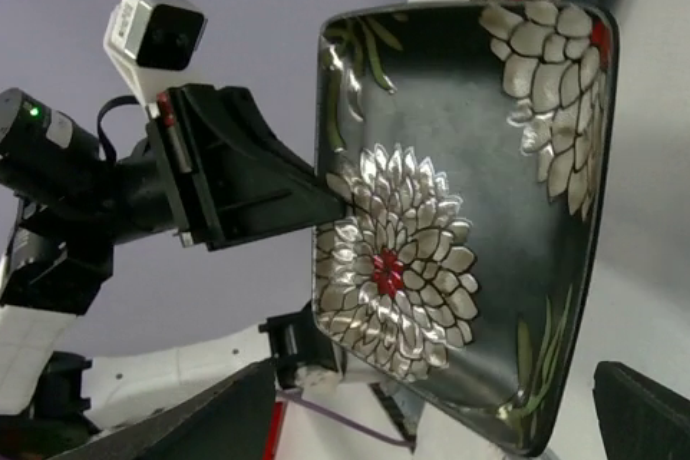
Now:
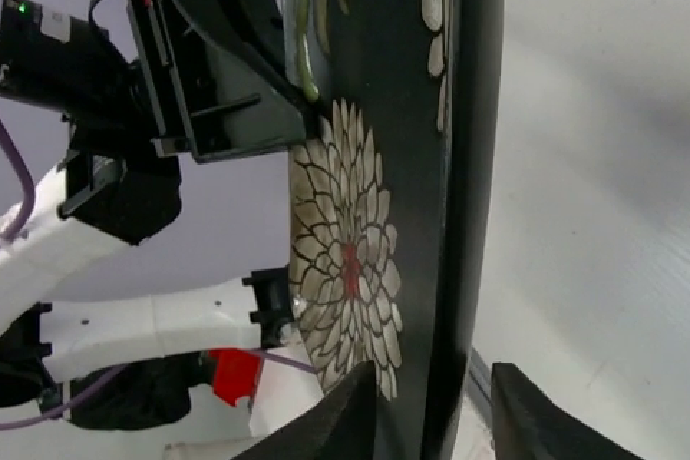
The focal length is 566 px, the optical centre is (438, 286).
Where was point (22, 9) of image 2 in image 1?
moved
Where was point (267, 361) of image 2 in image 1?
[287, 421]
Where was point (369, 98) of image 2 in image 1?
moved
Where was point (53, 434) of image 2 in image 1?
out of view
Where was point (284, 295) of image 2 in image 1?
[299, 336]
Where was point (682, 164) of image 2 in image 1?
[649, 164]
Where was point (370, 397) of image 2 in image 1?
on the gripper
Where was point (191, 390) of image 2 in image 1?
out of view
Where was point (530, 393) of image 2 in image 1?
on the gripper
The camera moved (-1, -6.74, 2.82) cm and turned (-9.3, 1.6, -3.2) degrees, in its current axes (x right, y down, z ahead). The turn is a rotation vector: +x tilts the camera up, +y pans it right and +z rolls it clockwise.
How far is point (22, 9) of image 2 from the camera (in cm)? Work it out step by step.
Match in image 1: it moved, so can't triangulate
Estimated depth: about 29.5 cm
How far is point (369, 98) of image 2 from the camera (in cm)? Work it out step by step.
Match in image 1: it moved, so can't triangulate
Estimated depth: about 19.2 cm
